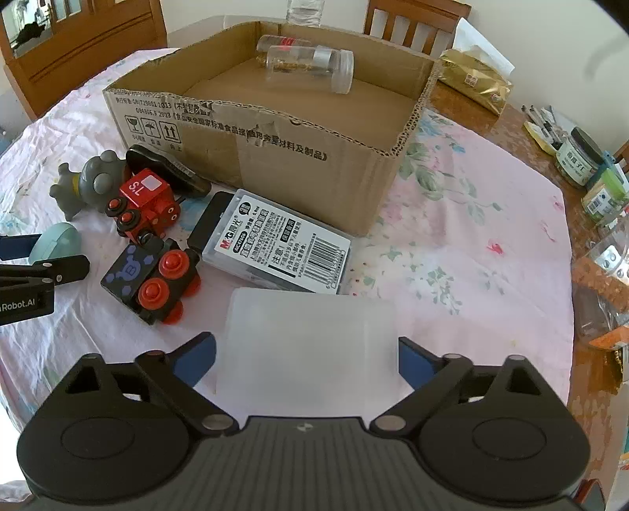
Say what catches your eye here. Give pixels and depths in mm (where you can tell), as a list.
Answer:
- frosted translucent plastic box (307, 338)
- barcode label (275, 244): 175 mm

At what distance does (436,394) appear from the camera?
0.218ft

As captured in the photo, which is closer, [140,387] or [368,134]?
[140,387]

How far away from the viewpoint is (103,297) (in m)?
0.169

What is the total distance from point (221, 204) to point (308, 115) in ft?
0.438

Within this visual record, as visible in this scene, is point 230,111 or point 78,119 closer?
point 230,111

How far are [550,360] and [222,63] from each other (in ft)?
1.528

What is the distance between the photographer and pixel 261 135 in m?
0.158

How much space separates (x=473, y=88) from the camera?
343mm

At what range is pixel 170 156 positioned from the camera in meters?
0.195

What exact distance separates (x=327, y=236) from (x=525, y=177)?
0.289 m

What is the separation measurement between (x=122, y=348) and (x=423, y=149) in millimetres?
314

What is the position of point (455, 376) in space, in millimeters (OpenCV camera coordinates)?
(44, 31, 74)

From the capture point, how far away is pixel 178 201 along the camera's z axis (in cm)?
19.5

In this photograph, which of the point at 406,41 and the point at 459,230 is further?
the point at 406,41

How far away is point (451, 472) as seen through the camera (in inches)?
1.49

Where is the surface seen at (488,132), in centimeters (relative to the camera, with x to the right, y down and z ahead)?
(25.5, -19.2, 31.7)

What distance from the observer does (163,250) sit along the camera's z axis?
0.162 meters
